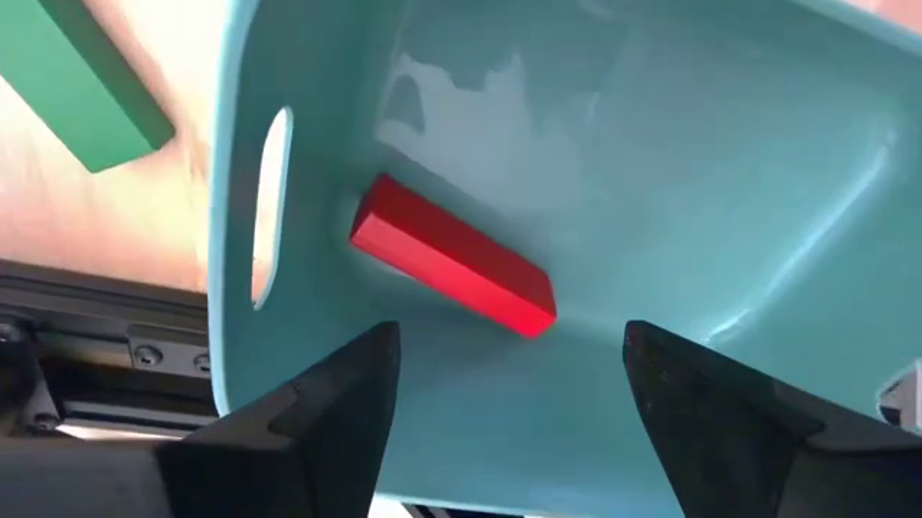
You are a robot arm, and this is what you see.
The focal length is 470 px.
(1) If the green block at (65, 69) and the red block at (408, 232) traded places in a tray, with the green block at (65, 69) moving to where the red block at (408, 232) is, which way in the image would the green block at (65, 69) move, right or left?
a. right
b. left
Solution: a. right
(2) To set a cup at the far left of the pair in the image, next to which object should it go, the green block at (65, 69) or the red block at (408, 232)?
a. the red block
b. the green block
Solution: b. the green block
